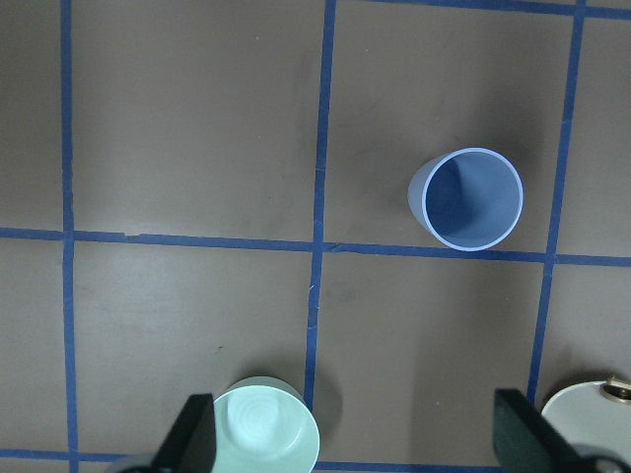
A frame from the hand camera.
Find the depth of the surface at (14, 233). A rough figure will do. Write numbers in words. -> forty-five centimetres
Find the depth of the surface at (602, 215). A rough figure will do. Write numbers in words. -> forty-six centimetres
Find the depth of the surface at (43, 315). A rough figure will do. Write numbers in words. -> forty-six centimetres
Find the depth of the surface at (121, 363). A rough figure will do. Write numbers in words. -> forty-seven centimetres
